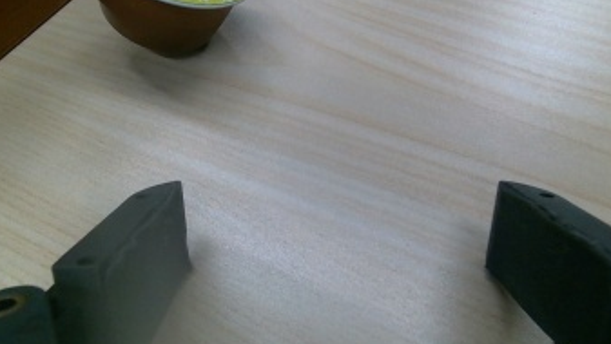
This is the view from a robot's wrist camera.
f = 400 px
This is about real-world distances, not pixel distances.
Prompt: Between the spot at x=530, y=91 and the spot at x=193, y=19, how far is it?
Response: approximately 11.2 cm

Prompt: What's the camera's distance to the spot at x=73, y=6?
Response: approximately 15.3 cm

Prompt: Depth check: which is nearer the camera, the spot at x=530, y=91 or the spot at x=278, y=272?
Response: the spot at x=278, y=272

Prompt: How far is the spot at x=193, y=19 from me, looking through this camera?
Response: approximately 12.1 cm

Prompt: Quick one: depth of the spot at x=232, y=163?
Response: approximately 11.8 cm

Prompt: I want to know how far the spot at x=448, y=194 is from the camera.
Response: approximately 11.2 cm

